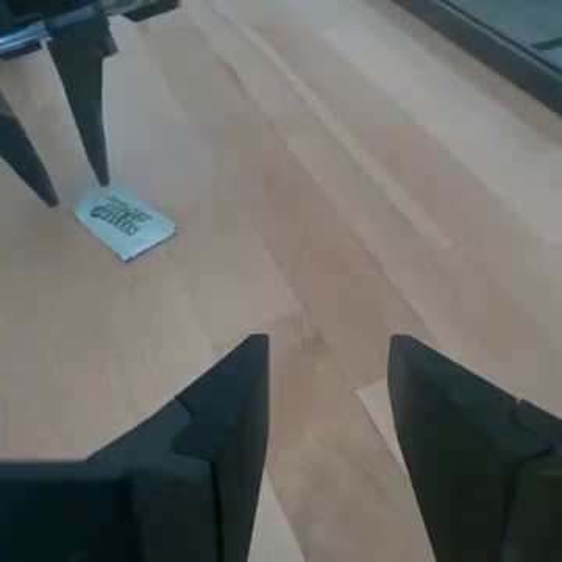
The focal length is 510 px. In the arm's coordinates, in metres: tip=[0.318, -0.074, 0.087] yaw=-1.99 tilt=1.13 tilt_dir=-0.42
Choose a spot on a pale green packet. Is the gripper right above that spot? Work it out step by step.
Pale green packet: at (128, 225)
Going straight down, the gripper lands at: (319, 529)
Offset right in the picture ≈ -0.098 m
Offset up in the picture ≈ 0.153 m
Picture right, in the arm's axes = (cos(yaw), sin(yaw)) = (cos(-1.99), sin(-1.99)) = (-0.407, -0.913)
Picture up, in the arm's axes = (-sin(yaw), cos(yaw)) = (0.913, -0.407)
Move = offset right · picture right + offset up · picture up = -0.098 · (-0.407, -0.913) + 0.153 · (0.913, -0.407) = (0.180, 0.027) m
New position = tip + move = (0.318, -0.074) + (0.180, 0.027) = (0.498, -0.047) m
Distance to move = √(0.180² + 0.027²) = 0.182 m
Lined up (within 0.02 m)? 0.182 ≥ 0.02, so no
